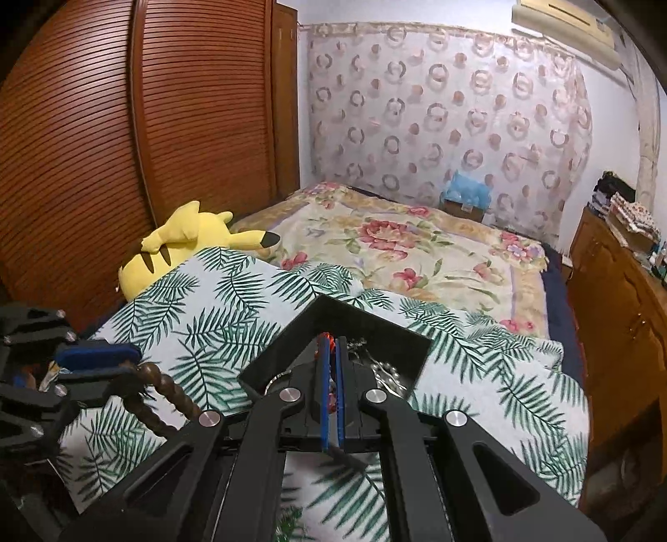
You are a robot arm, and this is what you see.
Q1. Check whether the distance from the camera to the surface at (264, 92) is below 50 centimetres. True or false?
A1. false

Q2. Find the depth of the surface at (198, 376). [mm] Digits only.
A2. 252

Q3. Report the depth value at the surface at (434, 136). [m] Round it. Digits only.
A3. 1.59

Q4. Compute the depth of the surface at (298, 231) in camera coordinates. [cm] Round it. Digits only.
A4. 106

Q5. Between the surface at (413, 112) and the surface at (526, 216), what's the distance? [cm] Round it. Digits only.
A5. 115

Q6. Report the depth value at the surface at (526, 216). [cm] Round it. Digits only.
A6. 147

